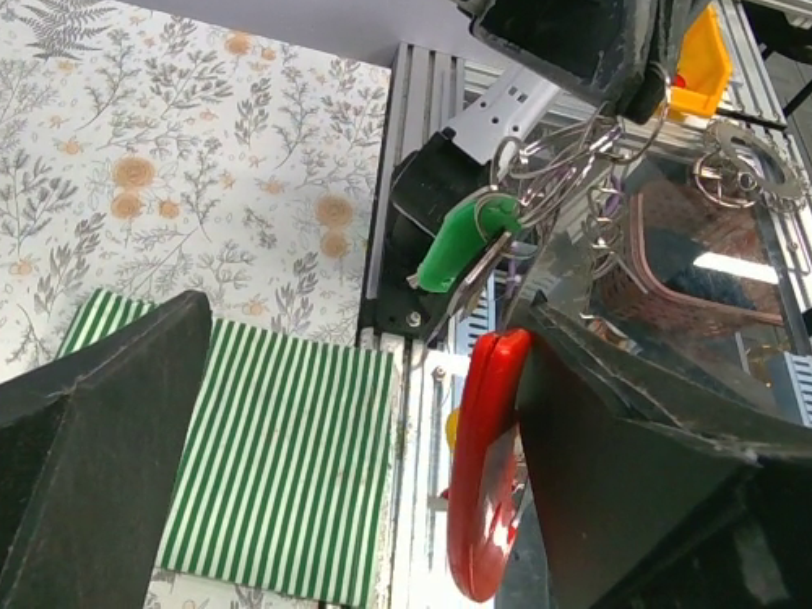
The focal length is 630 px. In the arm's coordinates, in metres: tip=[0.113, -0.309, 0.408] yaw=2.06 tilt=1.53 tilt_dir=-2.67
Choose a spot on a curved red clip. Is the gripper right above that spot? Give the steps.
Curved red clip: pixel (483, 515)
Going straight down, the gripper lands at: (235, 573)
Gap right in the picture ≈ 0.027 m
Gap up in the picture ≈ -0.046 m (measured in the arm's xy plane; from this camera angle, the point appears above the landing spot)
Picture right, in the arm's axes = (cos(yaw), sin(yaw)) = (cos(2.06), sin(2.06)) = (-0.470, 0.883)
Picture up, in the arm's axes = (-sin(yaw), cos(yaw)) = (-0.883, -0.470)
Move = gap right × picture right + gap up × picture up = 0.027 × (-0.470, 0.883) + (-0.046) × (-0.883, -0.470) = (0.028, 0.045) m
Target = tip + move = (0.113, -0.309) + (0.028, 0.045) = (0.141, -0.264) m
Distance to move = √(0.028² + 0.045²) = 0.053 m
Lined up (within 0.02 m)? 0.053 ≥ 0.02, so no
